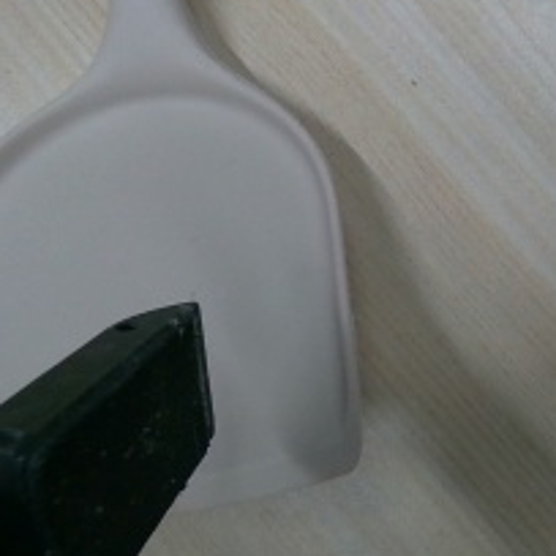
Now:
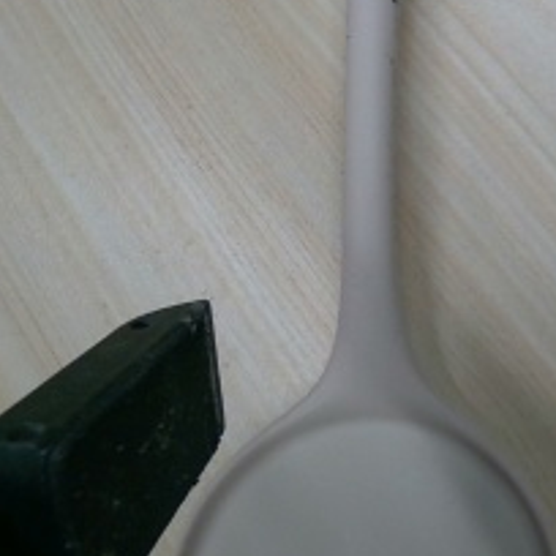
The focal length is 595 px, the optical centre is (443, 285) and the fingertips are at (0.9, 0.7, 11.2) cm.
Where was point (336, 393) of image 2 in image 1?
[112, 71]
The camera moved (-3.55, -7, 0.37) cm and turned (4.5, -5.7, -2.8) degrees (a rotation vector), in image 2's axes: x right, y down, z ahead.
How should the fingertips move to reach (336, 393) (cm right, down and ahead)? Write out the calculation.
Same point in image 1: (112, 71)
Lens distortion: small
Corrected for the turn = (112, 71) rotated by (-4.5, 5.7, 2.8) degrees = (201, 118)
Parallax in y = 118 - 393 = -275 px
Pixels from centre = 118 - 285 = -167 px
Depth = (focal length * move down - pixels from centre * move ahead) / parallax = (595 * (-7) - (-167) * 0.37) / (-275) = (-4165 - (-61.79)) / (-275) = -4103.21 / (-275) = 14.9 cm
Right of the camera = (x - centre x) * depth / focal length = (336 - 443) * 14.9 / 595 = -2.7 cm
Down from the camera = (y - centre y) * depth / focal length = (393 - 285) * 14.9 / 595 = 2.7 cm
Offset = (right, down, depth) - fingertips = (-2.7, 2.7, 14.9) - (0.9, 0.7, 11.2) = (-3.6, 2.0, 3.7) cm
Between the fingers? no
